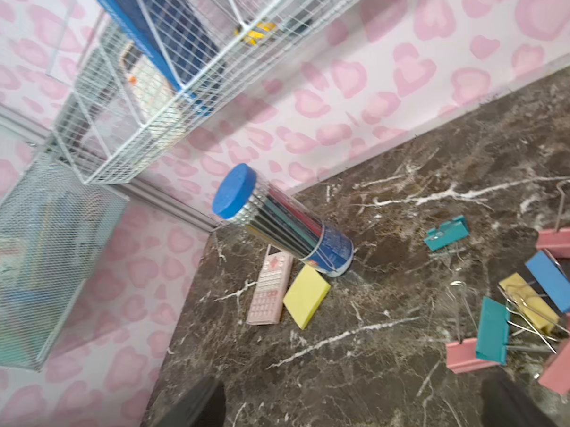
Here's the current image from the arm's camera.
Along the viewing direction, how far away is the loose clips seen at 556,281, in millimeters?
236 millimeters
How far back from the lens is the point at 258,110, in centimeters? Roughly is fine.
60 centimeters
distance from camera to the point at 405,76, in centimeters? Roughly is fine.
45 centimeters
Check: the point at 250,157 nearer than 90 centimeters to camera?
yes
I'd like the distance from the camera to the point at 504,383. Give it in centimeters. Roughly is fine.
7 centimeters
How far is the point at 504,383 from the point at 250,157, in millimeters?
677 millimeters
